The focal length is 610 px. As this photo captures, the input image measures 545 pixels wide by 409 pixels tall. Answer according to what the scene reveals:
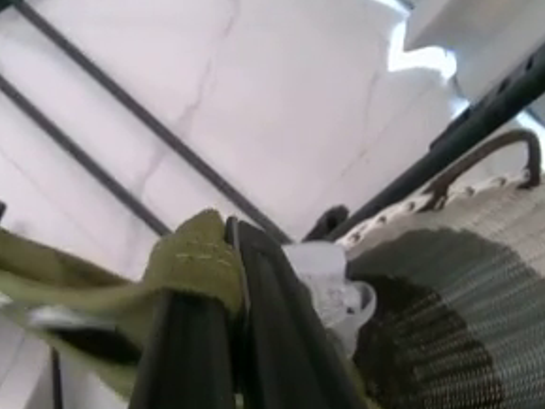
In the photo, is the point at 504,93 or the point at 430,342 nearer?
the point at 504,93

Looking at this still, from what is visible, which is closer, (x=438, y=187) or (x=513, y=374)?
(x=438, y=187)

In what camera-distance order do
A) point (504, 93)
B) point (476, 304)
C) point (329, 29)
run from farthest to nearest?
1. point (329, 29)
2. point (476, 304)
3. point (504, 93)

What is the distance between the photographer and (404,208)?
0.625m

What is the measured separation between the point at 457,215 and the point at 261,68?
0.590 metres

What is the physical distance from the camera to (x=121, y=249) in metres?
0.957

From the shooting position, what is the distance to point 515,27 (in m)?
1.245

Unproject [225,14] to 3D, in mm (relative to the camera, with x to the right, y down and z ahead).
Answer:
(-98, -376, 1252)

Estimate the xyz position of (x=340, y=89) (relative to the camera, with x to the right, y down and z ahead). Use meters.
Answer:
(0.127, -0.225, 1.273)

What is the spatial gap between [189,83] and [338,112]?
29.8 centimetres

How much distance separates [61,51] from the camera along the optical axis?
1.071m

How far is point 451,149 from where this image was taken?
65.7 cm

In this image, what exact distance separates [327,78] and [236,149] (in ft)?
0.889

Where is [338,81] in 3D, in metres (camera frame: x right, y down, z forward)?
(0.124, -0.241, 1.279)

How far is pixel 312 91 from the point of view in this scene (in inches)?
49.05

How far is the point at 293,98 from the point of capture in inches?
48.05

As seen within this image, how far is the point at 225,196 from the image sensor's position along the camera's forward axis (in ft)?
3.490

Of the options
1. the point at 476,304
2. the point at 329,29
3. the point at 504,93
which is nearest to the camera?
the point at 504,93

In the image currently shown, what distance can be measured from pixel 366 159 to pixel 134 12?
52.4cm

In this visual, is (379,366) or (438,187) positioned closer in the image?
(438,187)

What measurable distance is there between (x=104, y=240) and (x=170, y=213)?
0.400 feet

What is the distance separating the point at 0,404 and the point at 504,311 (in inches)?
26.45

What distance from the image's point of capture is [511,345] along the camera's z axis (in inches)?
35.84
